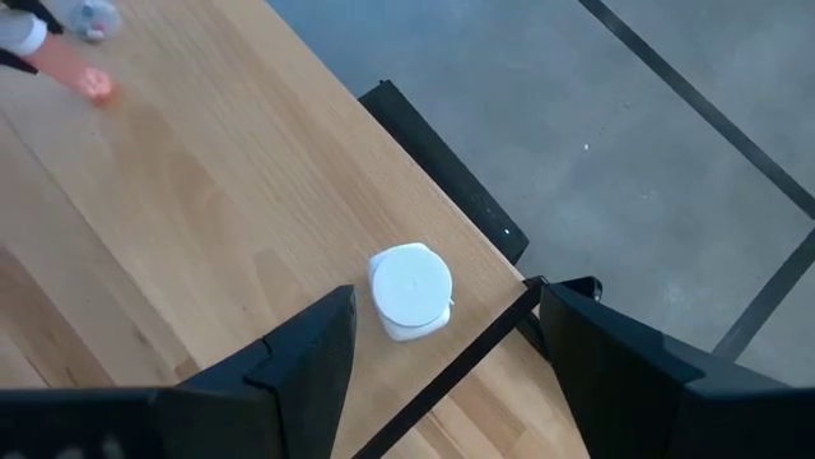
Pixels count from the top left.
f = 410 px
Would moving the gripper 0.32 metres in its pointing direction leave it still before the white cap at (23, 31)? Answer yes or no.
No.
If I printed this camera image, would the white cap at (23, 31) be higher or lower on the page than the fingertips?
Higher.
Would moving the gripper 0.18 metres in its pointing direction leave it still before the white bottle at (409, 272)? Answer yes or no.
No.
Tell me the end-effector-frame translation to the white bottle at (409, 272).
0.014 metres to the left; 0.034 metres down; 0.086 metres forward.
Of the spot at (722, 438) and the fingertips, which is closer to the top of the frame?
The fingertips.
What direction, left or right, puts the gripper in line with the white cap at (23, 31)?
Left.
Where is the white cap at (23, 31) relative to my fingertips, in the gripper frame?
0.233 metres to the left; 0.080 metres up; 0.160 metres forward.
